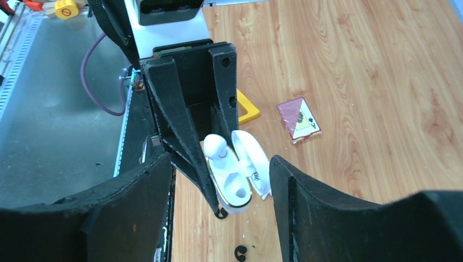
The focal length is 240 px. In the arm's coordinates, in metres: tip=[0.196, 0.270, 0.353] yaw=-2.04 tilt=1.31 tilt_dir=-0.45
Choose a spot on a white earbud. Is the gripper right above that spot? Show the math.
White earbud: pixel (214, 141)
Spot straight below the gripper: (223, 168)
Error right in the picture ~ -0.005 m
Error up in the picture ~ 0.017 m
Picture right, in the arm's axes = (cos(yaw), sin(yaw)) = (cos(-2.04), sin(-2.04)) = (-0.452, -0.892)
Picture up, in the arm's axes = (-sin(yaw), cos(yaw)) = (0.892, -0.452)
Move = error right * picture right + error up * picture up = -0.005 * (-0.452, -0.892) + 0.017 * (0.892, -0.452) = (0.017, -0.003) m
Goal = tip + move = (0.196, 0.270) + (0.017, -0.003) = (0.213, 0.267) m
Length of the move = sqrt(0.017**2 + (-0.003)**2) = 0.017 m
Lined up (within 0.02 m)? 0.017 < 0.02, so yes
